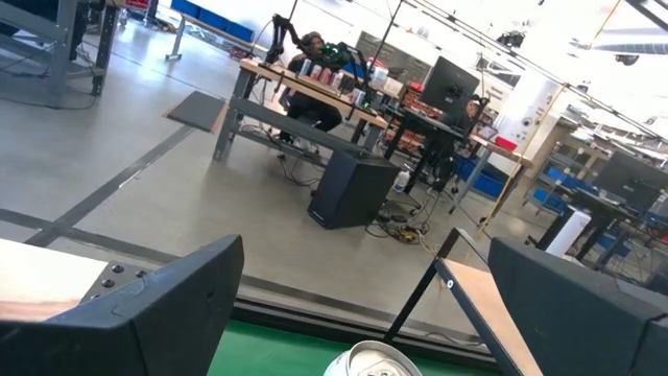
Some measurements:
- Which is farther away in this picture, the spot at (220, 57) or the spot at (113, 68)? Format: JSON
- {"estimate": "spot at (220, 57)"}
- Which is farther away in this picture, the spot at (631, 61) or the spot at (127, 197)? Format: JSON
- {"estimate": "spot at (631, 61)"}
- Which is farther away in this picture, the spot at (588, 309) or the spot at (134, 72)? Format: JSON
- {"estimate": "spot at (134, 72)"}
